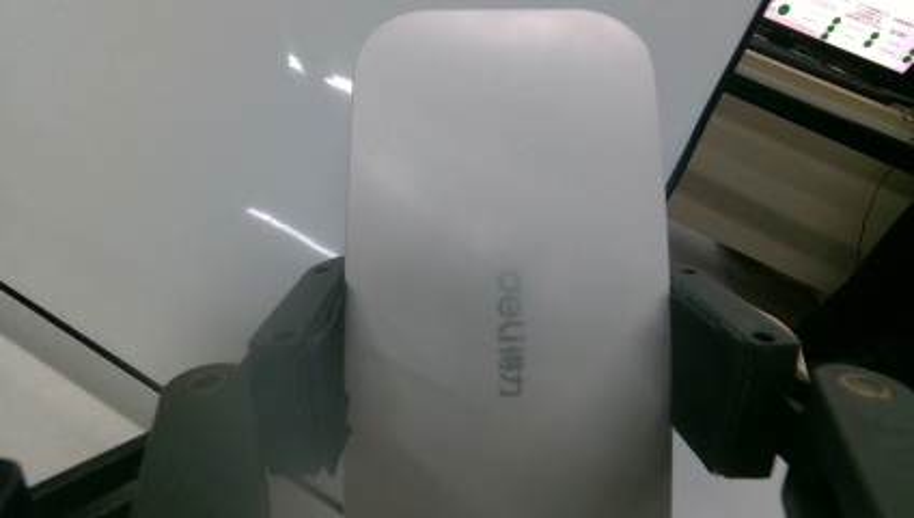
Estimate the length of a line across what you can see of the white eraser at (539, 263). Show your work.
Actual span ≈ 5.9 cm
Opposite edges: (345, 263), (667, 263)
Apparent span = 667 − 345 = 322 px
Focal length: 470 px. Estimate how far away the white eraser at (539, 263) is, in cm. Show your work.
Depth = focal length × actual span / apparent span = 470 × 5.9 / 322 = 8.6 cm
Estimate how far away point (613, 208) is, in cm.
8.6
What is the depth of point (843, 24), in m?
1.324
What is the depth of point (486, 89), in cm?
9.0
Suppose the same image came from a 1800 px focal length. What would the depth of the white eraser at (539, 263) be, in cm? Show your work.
Depth = focal length × actual span / apparent span = 1800 × 5.9 / 322 = 33.0 cm
